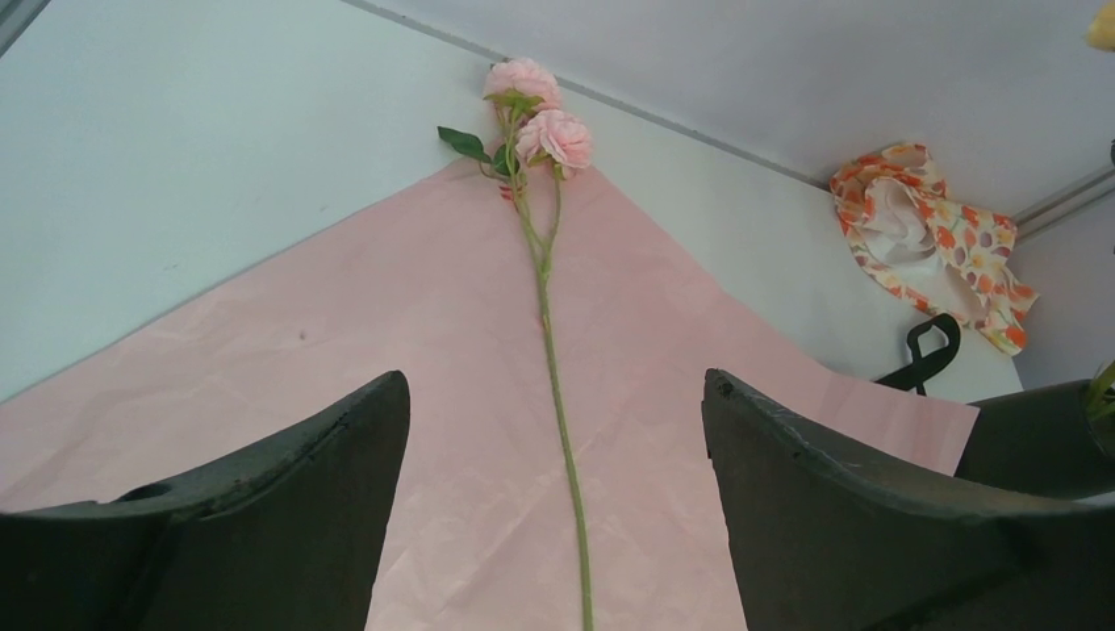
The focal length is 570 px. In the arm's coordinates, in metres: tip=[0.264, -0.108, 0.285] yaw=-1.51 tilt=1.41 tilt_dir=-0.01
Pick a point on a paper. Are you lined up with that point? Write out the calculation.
Paper: pixel (400, 295)
Spot straight below the gripper: (396, 534)
Offset right in the image ≈ -0.020 m
Offset up in the image ≈ 0.179 m
Image right, in the arm's axes = (cos(yaw), sin(yaw)) = (cos(-1.51), sin(-1.51)) = (0.061, -0.998)
Image up, in the arm's axes = (-sin(yaw), cos(yaw)) = (0.998, 0.061)
Move = offset right × image right + offset up × image up = -0.020 × (0.061, -0.998) + 0.179 × (0.998, 0.061) = (0.177, 0.031) m
Target = tip + move = (0.264, -0.108) + (0.177, 0.031) = (0.441, -0.077) m
Length of the move = √(0.177² + 0.031²) = 0.180 m
Lined up (within 0.02 m)? 0.180 ≥ 0.02, so no
